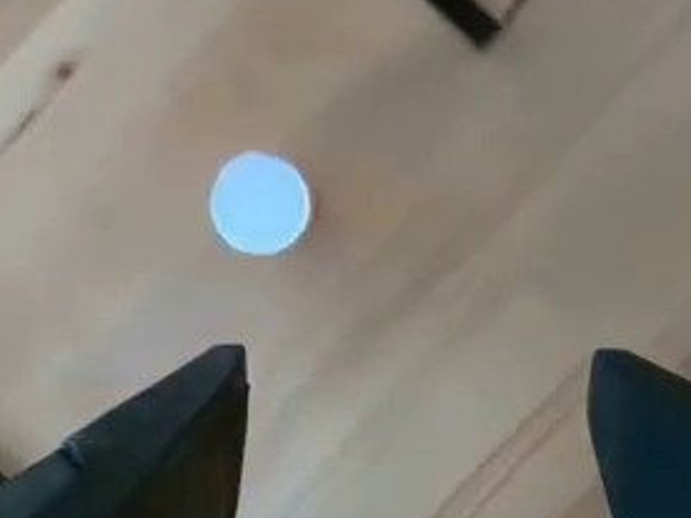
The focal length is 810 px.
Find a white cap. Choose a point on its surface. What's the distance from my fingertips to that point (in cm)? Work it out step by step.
Where the fingertips would meet: at (436, 389), depth ≈ 11.0 cm
White cap: at (259, 193), depth ≈ 21.4 cm
Forward = object depth - fingertip depth = 21.4 - 11.0 = 10.4 cm
Right of the fingertips ≈ -3.7 cm
Down from the fingertips ≈ -3.3 cm
Straight-line distance = √(forward² + right² + down²) = √(10.4² + (-3.7)² + (-3.3)²) = 11.5 cm
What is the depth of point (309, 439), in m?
0.278
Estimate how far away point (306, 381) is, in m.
0.278
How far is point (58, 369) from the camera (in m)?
0.278
